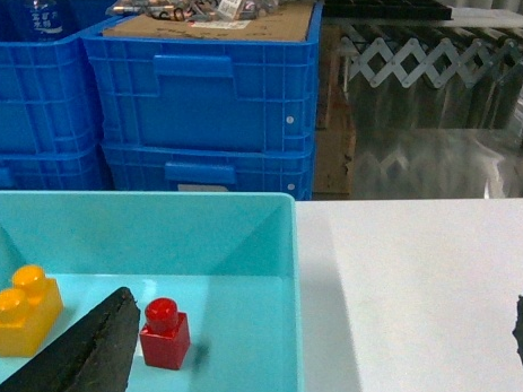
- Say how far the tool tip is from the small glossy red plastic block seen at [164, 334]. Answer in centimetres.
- About 29.9 cm
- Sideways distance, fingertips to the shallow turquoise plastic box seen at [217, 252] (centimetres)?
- Left: 7.9 cm
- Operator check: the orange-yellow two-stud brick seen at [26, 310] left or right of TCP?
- Left
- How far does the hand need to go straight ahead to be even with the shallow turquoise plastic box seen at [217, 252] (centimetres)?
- About 29.7 cm
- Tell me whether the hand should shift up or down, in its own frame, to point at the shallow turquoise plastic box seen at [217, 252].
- Down
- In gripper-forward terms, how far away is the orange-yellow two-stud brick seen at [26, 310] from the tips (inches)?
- About 7.7 in
